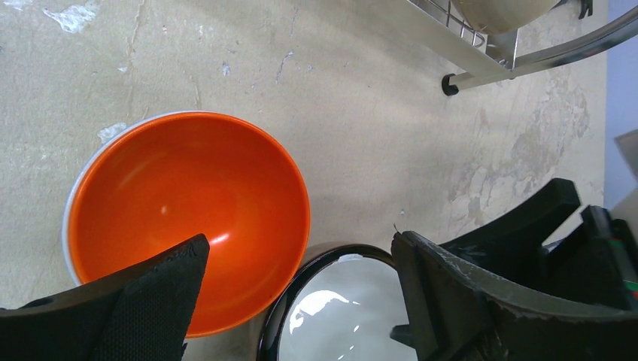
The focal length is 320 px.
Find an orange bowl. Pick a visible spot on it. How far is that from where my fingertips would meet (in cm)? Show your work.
Where the fingertips would meet: at (306, 238), depth ≈ 14.8 cm
Orange bowl: at (180, 195), depth ≈ 18.2 cm
Ahead = object depth - fingertip depth = 18.2 - 14.8 = 3.4 cm
Right of the fingertips ≈ -7.3 cm
Down from the fingertips ≈ -1.8 cm
Total distance = sqrt(ahead^2 + right^2 + down^2) = sqrt(3.4^2 + (-7.3)^2 + (-1.8)^2) = 8.3 cm
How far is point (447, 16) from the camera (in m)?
0.29
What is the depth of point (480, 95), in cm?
38.7
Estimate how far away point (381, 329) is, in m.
0.23
